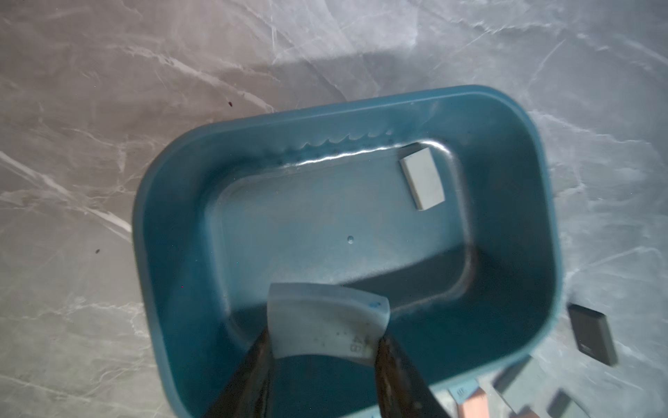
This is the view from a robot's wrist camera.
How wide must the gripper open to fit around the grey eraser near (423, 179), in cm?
around 2.7 cm
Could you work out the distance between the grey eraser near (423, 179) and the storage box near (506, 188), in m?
around 0.058 m
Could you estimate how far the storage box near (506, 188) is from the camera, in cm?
around 17.5 cm
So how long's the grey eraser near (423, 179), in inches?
around 1.8 in
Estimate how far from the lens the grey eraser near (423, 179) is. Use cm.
around 19.4 cm
